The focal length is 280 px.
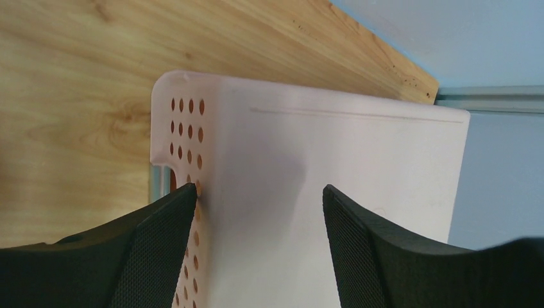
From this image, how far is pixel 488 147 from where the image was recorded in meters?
0.373

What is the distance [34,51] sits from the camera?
0.150m

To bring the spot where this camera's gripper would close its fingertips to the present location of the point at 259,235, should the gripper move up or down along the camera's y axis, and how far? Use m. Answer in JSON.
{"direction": "down", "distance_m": 0.026}

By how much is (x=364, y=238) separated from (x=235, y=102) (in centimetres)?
8.1

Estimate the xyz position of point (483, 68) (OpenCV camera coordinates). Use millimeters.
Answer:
(250, -98, 319)

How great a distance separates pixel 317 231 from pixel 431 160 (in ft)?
0.442

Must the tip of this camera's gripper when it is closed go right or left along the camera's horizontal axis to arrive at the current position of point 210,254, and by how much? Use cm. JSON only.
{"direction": "left", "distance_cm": 2.4}

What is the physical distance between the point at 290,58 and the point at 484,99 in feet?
1.002

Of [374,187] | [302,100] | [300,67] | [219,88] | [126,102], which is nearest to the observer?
[219,88]

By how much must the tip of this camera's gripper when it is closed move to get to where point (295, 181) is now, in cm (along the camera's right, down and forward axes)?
(2.1, -0.3, 1.0)

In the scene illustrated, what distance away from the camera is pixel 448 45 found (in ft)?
0.937

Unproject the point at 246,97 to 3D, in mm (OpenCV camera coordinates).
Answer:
(-11, -26, 131)

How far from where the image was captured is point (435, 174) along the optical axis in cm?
24.8

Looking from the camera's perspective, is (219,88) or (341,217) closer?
(341,217)

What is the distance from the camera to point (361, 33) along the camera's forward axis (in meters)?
0.284

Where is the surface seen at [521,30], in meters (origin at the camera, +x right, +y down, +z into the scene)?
(0.214, -0.103, 0.232)

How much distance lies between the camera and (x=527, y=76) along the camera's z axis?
311 mm

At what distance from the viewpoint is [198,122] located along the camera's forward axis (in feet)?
0.455

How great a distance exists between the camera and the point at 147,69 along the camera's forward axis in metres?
0.182

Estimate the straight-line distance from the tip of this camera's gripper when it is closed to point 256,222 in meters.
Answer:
0.019

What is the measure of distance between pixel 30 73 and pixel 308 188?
6.66 inches

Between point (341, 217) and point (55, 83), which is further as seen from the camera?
point (55, 83)

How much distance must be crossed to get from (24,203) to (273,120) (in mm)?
154

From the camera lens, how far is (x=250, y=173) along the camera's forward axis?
0.141m

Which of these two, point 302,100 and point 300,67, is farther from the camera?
point 300,67

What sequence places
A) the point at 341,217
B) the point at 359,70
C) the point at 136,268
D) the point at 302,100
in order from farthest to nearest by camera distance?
the point at 359,70, the point at 302,100, the point at 341,217, the point at 136,268

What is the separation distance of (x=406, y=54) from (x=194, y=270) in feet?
1.072
